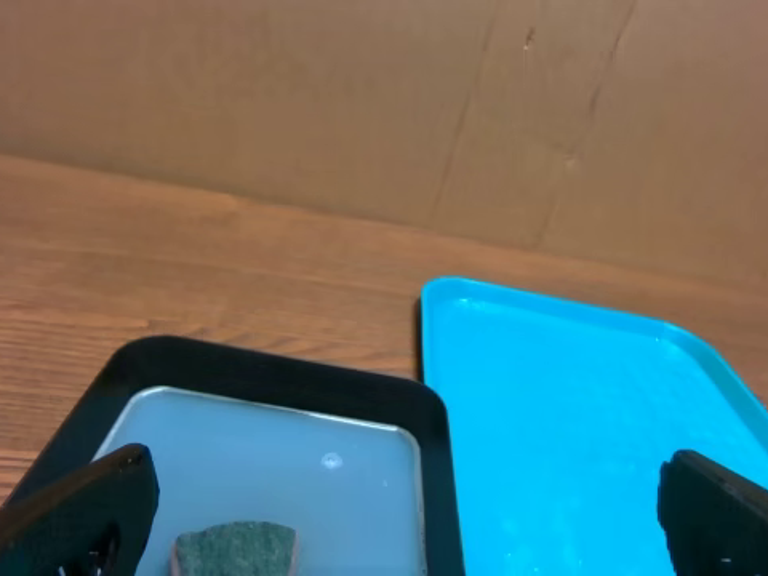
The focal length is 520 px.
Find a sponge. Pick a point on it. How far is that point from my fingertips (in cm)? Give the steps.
Where the fingertips would meet: pixel (404, 473), depth ≈ 9.5 cm
Sponge: pixel (239, 549), depth ≈ 21.9 cm
Forward = object depth − fingertip depth = 21.9 − 9.5 = 12.4 cm
Right of the fingertips ≈ -7.1 cm
Down from the fingertips ≈ 7.7 cm
Total distance = √(forward² + right² + down²) = √(12.4² + (-7.1)² + 7.7²) = 16.2 cm
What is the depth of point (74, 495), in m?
0.073
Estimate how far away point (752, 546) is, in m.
0.071
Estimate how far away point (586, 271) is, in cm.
65.0
